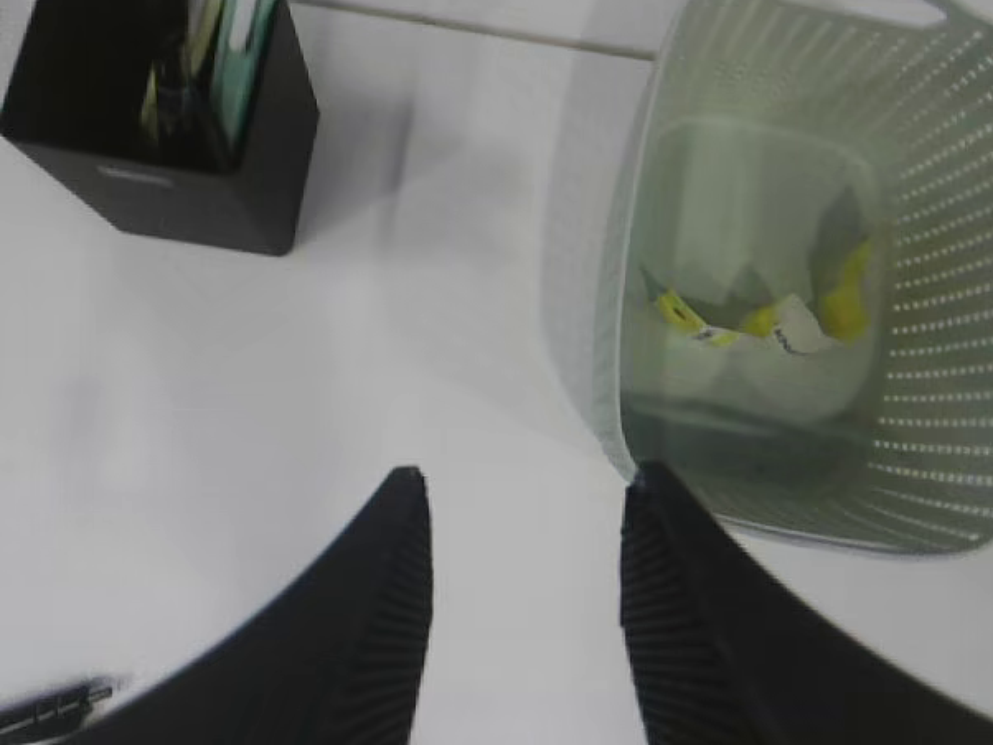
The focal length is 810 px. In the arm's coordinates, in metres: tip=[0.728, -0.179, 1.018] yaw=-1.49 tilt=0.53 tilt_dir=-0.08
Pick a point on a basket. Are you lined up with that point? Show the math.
Basket: pixel (990, 200)
Going straight down, the gripper lands at: (463, 428)
Gap right in the picture ≈ 0.208 m
Gap up in the picture ≈ 0.090 m
Picture right, in the arm's axes = (cos(yaw), sin(yaw)) = (cos(-1.49), sin(-1.49)) = (0.081, -0.997)
Picture up, in the arm's axes = (-sin(yaw), cos(yaw)) = (0.997, 0.081)
Move = gap right × picture right + gap up × picture up = 0.208 × (0.081, -0.997) + 0.090 × (0.997, 0.081) = (0.107, -0.200) m
New position = tip + move = (0.728, -0.179) + (0.107, -0.200) = (0.835, -0.379) m
Length of the move = √(0.107² + (-0.200)²) = 0.227 m
Lined up (within 0.02 m)? 0.227 ≥ 0.02, so no
